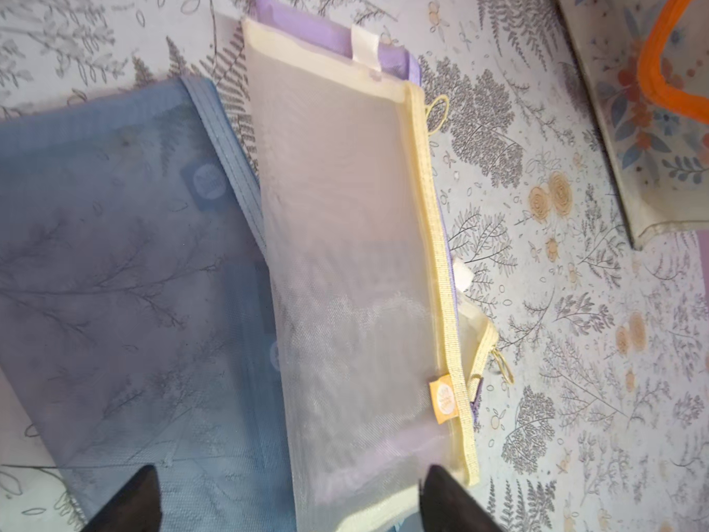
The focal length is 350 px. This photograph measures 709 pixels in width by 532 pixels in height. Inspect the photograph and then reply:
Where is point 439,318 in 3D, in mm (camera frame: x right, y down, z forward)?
(50, 31, 226)

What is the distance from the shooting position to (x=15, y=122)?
4.39 inches

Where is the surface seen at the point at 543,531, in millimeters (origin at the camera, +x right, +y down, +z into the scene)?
(136, 182, 275)

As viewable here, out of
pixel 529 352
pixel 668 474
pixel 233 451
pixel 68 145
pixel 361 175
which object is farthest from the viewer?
pixel 668 474

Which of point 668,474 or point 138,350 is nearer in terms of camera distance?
point 138,350

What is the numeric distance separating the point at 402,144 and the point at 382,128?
18 mm

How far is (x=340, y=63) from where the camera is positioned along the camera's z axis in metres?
0.211

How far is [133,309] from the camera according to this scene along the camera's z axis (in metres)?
0.127

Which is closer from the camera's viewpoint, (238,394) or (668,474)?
(238,394)

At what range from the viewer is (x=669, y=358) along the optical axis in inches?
17.81

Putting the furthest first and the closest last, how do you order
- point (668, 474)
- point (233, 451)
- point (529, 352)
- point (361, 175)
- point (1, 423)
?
point (668, 474), point (529, 352), point (361, 175), point (233, 451), point (1, 423)

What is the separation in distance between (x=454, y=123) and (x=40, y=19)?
243 mm

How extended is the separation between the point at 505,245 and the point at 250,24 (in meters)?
0.226

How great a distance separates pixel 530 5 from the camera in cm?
36.0

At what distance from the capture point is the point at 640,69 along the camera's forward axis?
304 millimetres

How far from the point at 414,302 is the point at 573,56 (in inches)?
13.11

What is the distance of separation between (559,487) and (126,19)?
397mm

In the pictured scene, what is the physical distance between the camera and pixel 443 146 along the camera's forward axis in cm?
26.0

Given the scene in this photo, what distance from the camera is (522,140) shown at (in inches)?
12.73

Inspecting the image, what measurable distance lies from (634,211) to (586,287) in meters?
0.116

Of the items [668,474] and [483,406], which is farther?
[668,474]

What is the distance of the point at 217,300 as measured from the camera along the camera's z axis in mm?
149

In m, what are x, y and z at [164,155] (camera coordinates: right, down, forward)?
(-0.084, -0.045, 0.143)
